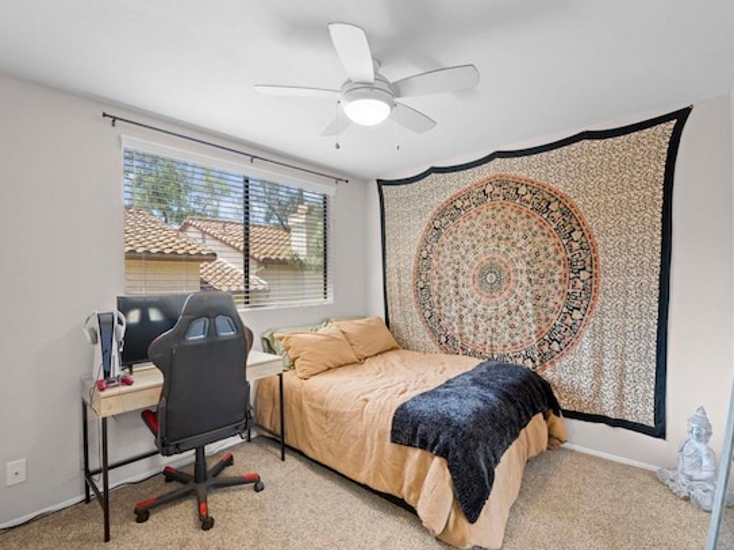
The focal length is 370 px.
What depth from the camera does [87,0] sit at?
4.98 ft

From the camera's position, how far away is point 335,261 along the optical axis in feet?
12.5

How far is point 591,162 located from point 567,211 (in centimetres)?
37

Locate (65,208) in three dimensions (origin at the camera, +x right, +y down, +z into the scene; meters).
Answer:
(-1.74, -0.38, 2.23)

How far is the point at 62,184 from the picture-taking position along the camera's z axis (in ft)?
7.28

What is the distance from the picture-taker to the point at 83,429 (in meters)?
2.22

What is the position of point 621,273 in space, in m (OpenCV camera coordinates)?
(1.75, -0.01, 2.46)

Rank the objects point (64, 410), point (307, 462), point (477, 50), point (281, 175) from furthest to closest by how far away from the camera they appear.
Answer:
point (281, 175)
point (307, 462)
point (64, 410)
point (477, 50)

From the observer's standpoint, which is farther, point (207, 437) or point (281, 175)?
point (281, 175)

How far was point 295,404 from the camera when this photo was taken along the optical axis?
2.67 metres

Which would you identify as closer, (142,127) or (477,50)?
(477,50)

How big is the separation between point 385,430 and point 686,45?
243 cm

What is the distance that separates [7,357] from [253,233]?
1.67 meters

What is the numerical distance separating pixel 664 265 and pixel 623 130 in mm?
952

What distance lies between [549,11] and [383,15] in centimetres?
69

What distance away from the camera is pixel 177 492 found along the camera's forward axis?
2.10 meters

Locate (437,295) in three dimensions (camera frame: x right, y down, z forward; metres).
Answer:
(0.66, 0.19, 3.41)

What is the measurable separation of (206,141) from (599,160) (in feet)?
9.40

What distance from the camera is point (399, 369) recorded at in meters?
2.89

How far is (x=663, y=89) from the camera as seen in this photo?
82.5 inches

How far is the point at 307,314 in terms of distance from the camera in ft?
11.6

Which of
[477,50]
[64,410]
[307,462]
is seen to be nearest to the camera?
[477,50]

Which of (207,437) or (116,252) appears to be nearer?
(207,437)
